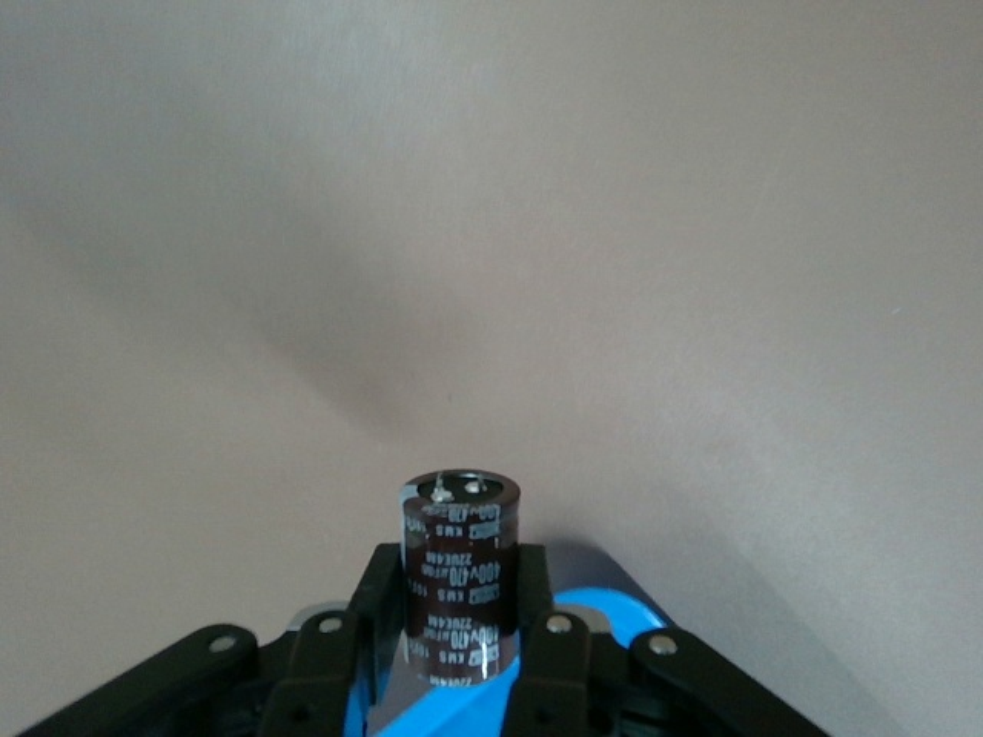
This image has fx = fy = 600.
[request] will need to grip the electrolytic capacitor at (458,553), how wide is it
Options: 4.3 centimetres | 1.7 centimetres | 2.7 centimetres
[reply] 2.7 centimetres
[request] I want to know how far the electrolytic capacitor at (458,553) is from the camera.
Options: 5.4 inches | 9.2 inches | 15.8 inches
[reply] 5.4 inches
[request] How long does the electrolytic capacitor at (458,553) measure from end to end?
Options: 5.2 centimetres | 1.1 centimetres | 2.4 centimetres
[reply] 5.2 centimetres
